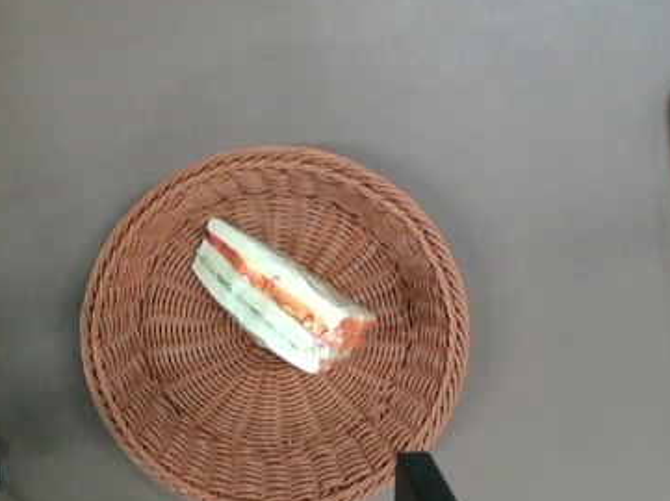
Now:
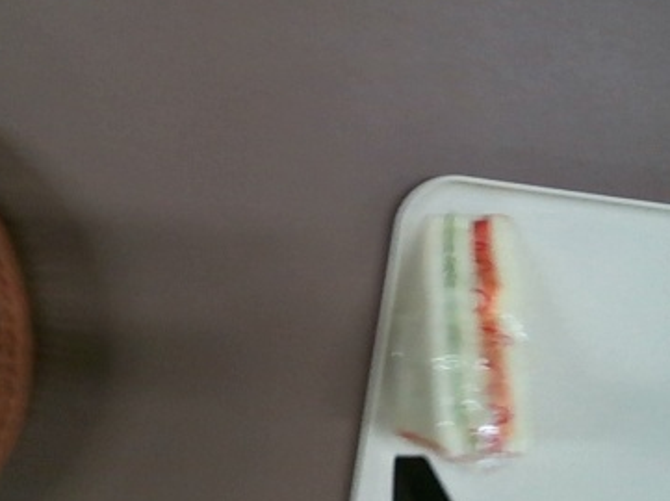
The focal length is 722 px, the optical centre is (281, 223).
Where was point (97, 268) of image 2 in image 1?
[466, 222]
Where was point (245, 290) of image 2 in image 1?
[580, 200]
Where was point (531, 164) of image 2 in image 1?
out of view
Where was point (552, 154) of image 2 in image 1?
out of view
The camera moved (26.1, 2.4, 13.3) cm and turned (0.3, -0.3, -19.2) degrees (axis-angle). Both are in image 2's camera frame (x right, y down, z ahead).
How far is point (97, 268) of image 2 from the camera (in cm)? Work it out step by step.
Same point in image 1: (466, 222)
Lens distortion: small
Corrected for the turn = (466, 222) rotated by (-0.3, 0.3, 19.2) degrees = (459, 287)
Disparity in x = 459 - 97 = 362 px
Pixels from centre = 459 - 281 = 178 px
Depth = (focal length * move right - pixels from centre * move ahead) / disparity = (722 * 26.1 - 178 * 13.3) / 362 = (18844.2 - 2367.4) / 362 = 16476.8 / 362 = 45.5 cm
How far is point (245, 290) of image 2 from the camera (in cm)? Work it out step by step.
Same point in image 1: (580, 200)
Lens distortion: small
Corrected for the turn = (580, 200) rotated by (-0.3, 0.3, 19.2) degrees = (575, 304)
Disparity in x = 575 - 245 = 330 px
Pixels from centre = 575 - 281 = 294 px
Depth = (focal length * move right - pixels from centre * move ahead) / disparity = (722 * 26.1 - 294 * 13.3) / 330 = (18844.2 - 3910.2) / 330 = 14934 / 330 = 45.3 cm
